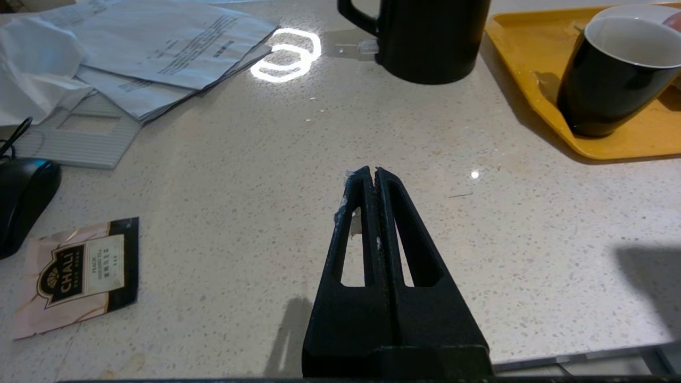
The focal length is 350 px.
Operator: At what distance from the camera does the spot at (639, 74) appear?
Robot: Around 0.301 meters.
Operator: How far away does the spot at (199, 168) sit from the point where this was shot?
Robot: Around 0.368 meters.
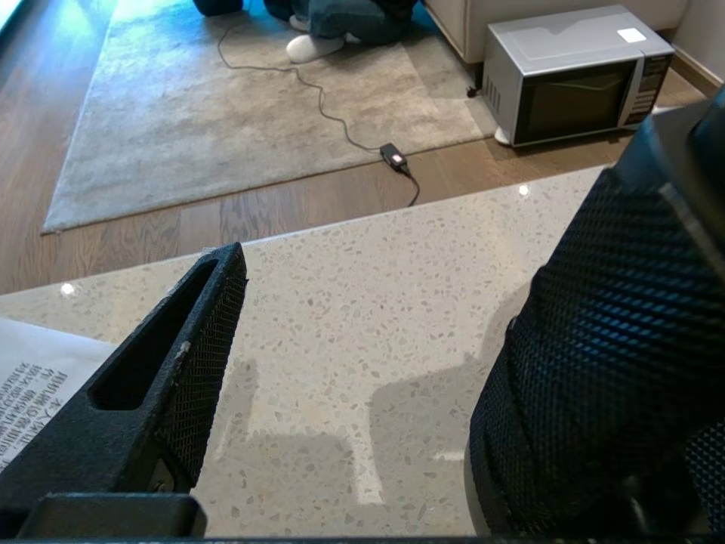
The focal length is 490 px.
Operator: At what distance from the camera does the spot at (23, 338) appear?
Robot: Around 0.273 meters.
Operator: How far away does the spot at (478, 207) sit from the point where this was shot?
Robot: Around 0.303 meters.
